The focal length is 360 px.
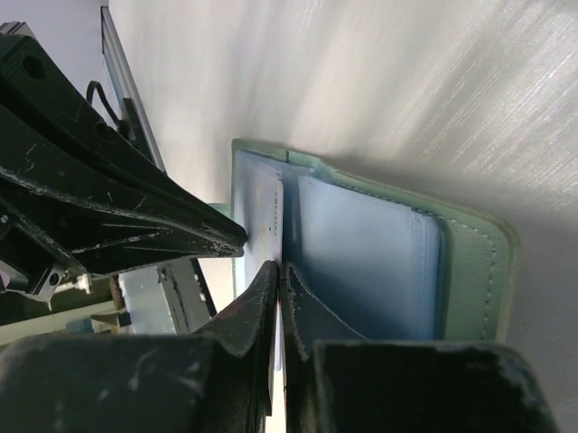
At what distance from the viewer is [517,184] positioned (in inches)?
3.01

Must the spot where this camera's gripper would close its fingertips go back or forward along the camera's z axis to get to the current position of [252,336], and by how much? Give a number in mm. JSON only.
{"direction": "back", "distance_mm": 76}

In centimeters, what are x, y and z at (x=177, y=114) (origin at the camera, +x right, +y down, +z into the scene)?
(-9.1, -8.6, 28.7)

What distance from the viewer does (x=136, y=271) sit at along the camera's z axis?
0.582 metres

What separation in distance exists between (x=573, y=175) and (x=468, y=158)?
0.022m

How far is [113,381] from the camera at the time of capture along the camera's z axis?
3.1 centimetres

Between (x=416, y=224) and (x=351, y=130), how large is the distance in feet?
0.142

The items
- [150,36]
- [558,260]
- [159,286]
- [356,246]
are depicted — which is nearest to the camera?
[558,260]

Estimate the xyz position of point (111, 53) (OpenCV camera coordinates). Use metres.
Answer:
(-0.263, -0.246, 0.519)

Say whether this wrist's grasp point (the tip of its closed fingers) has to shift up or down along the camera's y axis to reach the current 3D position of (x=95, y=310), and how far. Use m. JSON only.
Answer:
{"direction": "down", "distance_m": 1.012}

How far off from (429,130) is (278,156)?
0.076 m

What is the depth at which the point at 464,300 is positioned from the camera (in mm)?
85

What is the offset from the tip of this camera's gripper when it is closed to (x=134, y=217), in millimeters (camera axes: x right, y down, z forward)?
(-65, -21, 8)

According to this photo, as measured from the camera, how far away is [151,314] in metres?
0.516

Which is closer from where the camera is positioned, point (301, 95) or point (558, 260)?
point (558, 260)

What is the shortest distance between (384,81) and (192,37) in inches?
6.94

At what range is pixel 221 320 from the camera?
0.276 ft

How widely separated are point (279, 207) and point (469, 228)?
0.245 feet

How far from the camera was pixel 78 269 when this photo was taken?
173mm

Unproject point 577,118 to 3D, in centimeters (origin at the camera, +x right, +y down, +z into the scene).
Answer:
(5.5, -1.9, 6.6)

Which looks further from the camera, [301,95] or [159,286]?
[159,286]

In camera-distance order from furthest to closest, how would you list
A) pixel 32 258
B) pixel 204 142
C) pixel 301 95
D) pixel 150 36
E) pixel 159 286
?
pixel 159 286, pixel 150 36, pixel 204 142, pixel 32 258, pixel 301 95

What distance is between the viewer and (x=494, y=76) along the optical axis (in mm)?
77

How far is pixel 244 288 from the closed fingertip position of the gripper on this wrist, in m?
0.057

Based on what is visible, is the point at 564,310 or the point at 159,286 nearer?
the point at 564,310

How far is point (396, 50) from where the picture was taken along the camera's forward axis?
9.8 cm

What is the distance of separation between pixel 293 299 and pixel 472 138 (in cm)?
6.2
